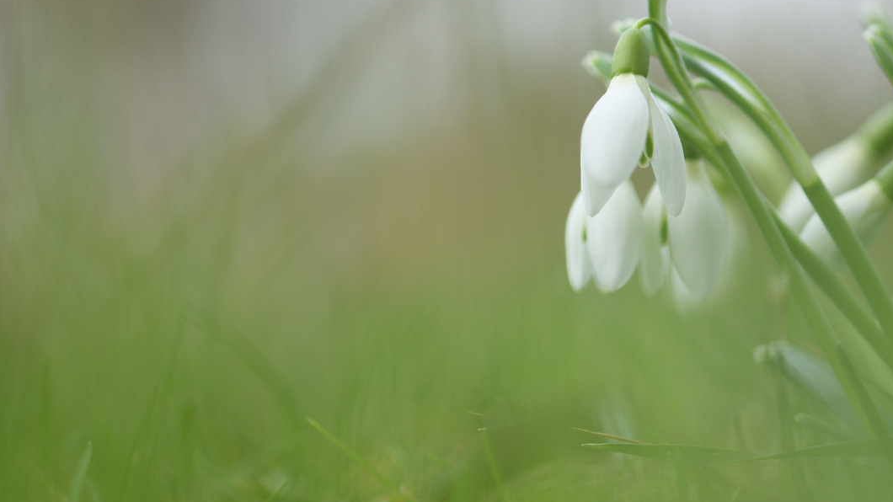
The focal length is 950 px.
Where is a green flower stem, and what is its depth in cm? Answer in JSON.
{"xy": [759, 216], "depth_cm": 13.0}
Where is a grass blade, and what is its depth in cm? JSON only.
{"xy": [745, 456], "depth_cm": 12.1}
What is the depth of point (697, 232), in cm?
14.4
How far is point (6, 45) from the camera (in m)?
0.194
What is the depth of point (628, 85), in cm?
12.4
